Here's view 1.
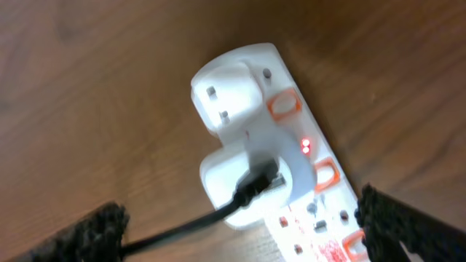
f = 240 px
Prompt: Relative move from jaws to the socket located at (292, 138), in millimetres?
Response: 35mm right, 11mm up, 49mm forward.

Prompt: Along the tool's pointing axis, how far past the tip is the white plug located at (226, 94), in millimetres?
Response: 85mm.

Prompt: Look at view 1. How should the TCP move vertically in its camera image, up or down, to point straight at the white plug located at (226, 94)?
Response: Up.

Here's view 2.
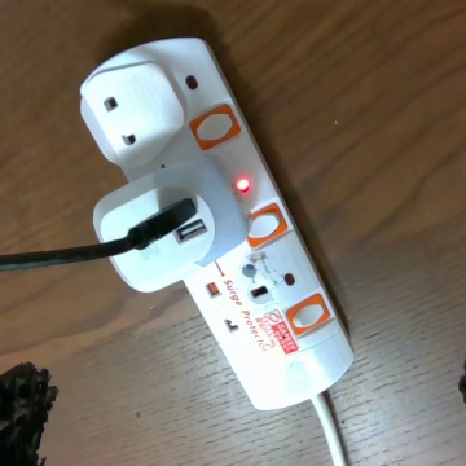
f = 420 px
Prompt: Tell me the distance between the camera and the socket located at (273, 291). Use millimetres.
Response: 221mm.

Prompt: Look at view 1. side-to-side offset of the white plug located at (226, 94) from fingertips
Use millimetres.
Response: 3mm left.

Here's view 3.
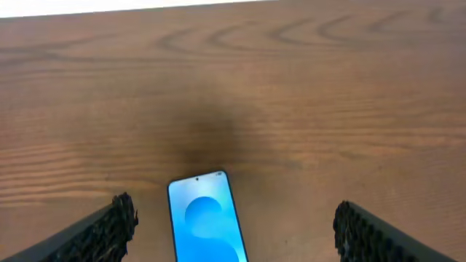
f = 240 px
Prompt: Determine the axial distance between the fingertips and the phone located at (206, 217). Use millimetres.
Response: 126mm.

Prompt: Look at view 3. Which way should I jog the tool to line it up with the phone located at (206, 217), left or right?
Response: Left.

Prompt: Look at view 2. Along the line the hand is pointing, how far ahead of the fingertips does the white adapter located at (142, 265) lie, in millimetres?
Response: 96mm.

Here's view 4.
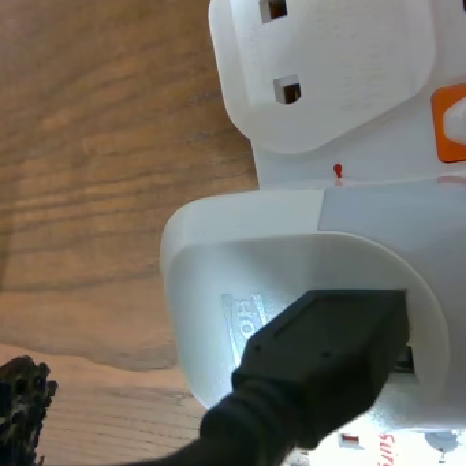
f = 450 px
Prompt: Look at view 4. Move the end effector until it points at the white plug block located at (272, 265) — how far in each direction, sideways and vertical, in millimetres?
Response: 5mm right, 31mm up.

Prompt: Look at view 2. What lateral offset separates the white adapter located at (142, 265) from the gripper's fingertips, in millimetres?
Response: 44mm left.

